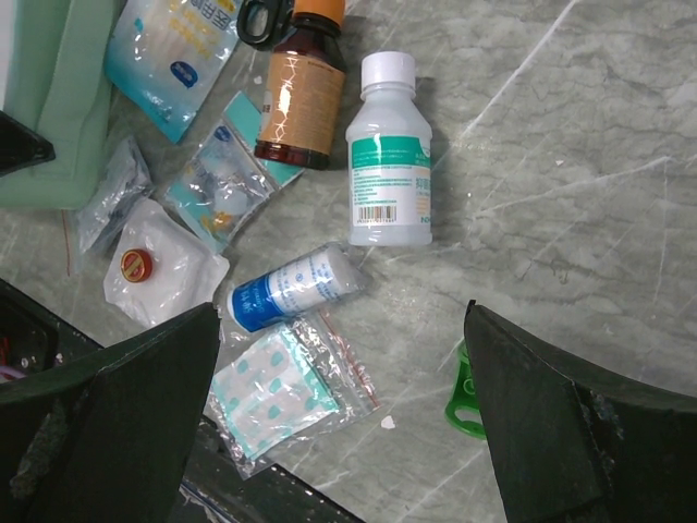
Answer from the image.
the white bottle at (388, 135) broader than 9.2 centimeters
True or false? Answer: False.
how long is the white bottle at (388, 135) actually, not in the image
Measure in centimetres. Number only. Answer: 9.8
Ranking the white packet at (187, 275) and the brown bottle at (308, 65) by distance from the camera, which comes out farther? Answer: white packet
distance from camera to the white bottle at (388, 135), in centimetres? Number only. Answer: 21.2
